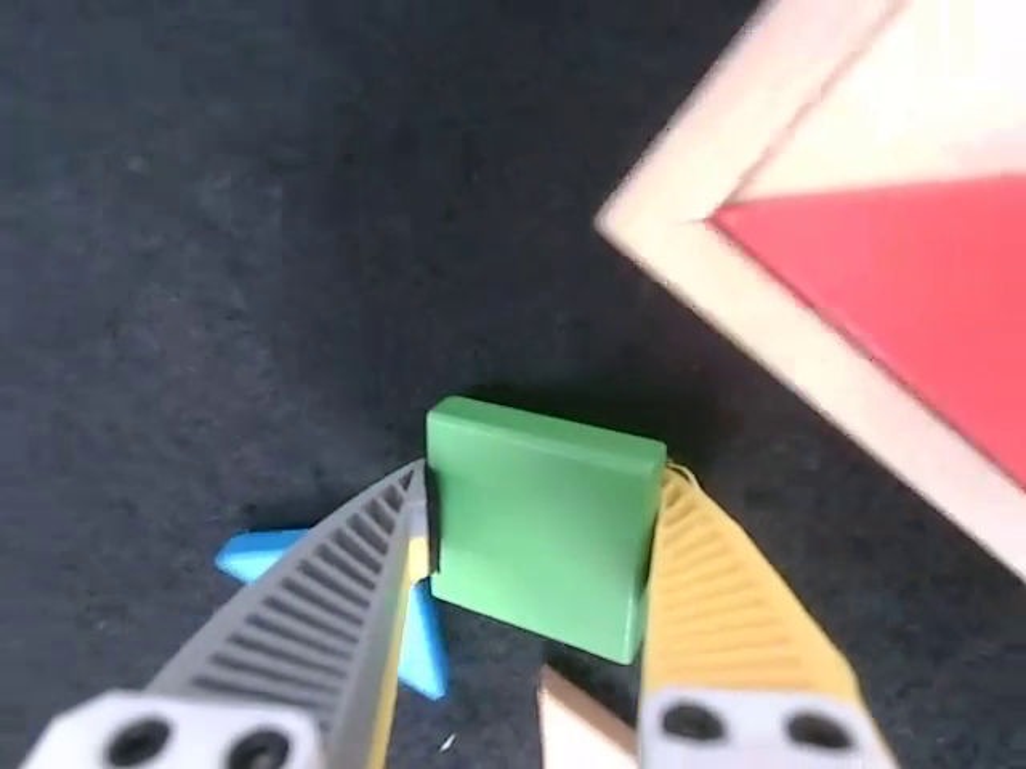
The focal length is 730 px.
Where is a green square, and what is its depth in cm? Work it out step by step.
Location: (545, 524)
Edges: (436, 507), (648, 554)
Apparent size = √((648 - 436)² + (554 - 507)²) = 217 px
True size ≈ 3.3 cm
Distance from the camera = focal length × true size / apparent size = 730 × 3.3 / 217 = 11.1 cm
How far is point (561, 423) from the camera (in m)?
0.108
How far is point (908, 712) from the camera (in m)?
0.124
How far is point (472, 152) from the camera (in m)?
0.098
